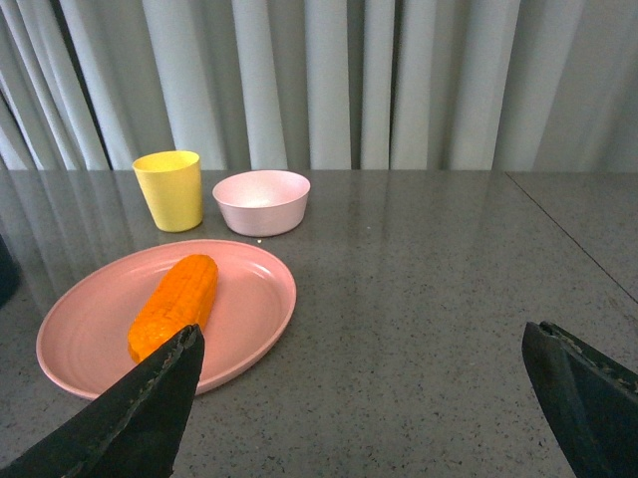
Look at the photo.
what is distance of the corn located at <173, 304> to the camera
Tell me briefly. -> About 29.4 centimetres.
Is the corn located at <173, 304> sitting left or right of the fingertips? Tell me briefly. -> Pretty sure it's left.
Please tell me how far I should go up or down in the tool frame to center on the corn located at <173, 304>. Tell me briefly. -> It's 11.6 centimetres down.
